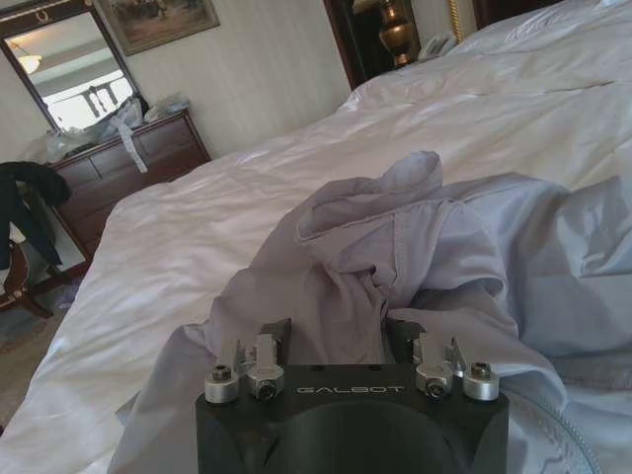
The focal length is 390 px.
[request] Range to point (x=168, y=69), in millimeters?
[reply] 3214 mm
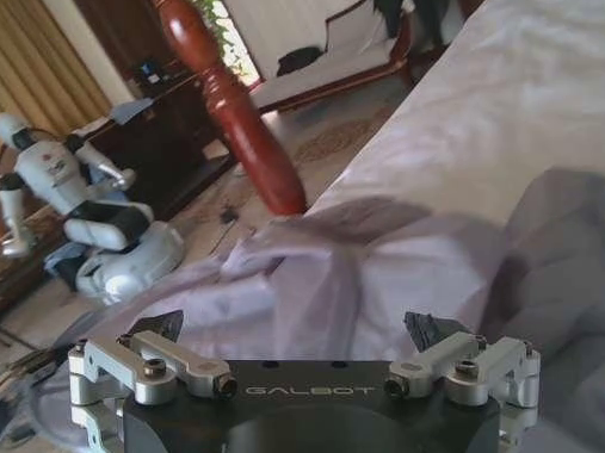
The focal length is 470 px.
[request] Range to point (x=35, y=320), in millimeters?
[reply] 2820 mm
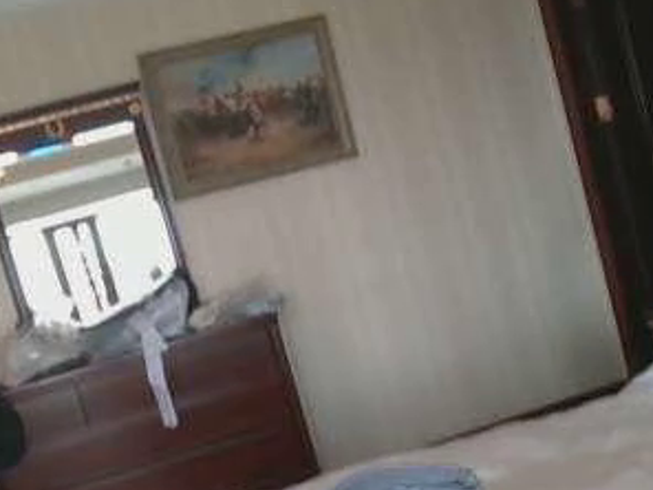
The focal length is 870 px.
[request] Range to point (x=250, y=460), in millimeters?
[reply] 3162 mm
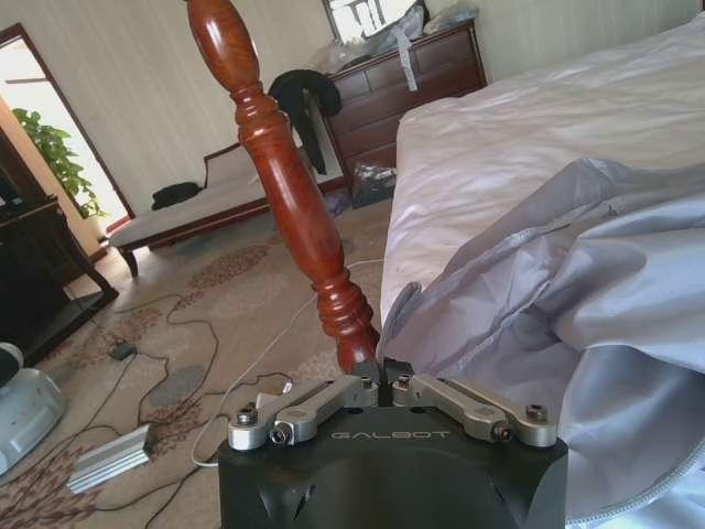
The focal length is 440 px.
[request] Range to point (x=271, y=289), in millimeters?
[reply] 2335 mm
